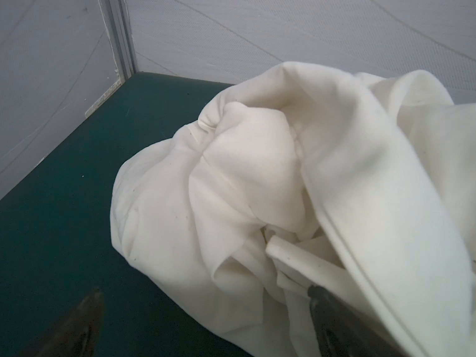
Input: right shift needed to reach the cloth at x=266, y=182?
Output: yes
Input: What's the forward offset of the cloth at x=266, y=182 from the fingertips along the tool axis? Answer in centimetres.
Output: About 4.6 centimeters along the axis.
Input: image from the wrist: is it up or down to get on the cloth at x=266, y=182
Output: Shift up.
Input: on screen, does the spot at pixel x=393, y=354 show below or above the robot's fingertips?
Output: In the picture, the spot at pixel x=393, y=354 is below the robot's fingertips.
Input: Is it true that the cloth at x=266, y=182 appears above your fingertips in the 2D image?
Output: Yes.
